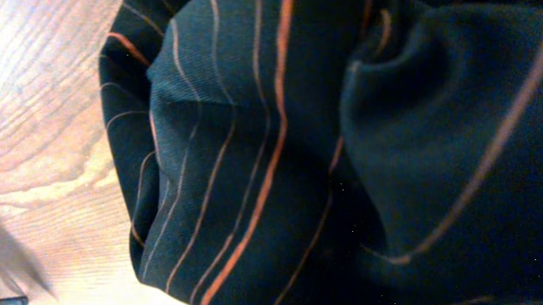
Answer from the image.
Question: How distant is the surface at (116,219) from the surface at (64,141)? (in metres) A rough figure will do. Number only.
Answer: 0.08

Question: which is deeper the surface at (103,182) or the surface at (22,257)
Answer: surface at (22,257)

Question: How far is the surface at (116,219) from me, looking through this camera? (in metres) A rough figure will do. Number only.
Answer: 0.25

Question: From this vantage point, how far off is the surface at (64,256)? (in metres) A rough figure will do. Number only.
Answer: 0.32

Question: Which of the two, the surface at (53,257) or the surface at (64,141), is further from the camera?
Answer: surface at (53,257)

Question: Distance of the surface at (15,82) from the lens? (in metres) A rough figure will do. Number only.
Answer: 0.24

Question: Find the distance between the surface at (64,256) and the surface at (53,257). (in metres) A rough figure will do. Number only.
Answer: 0.03

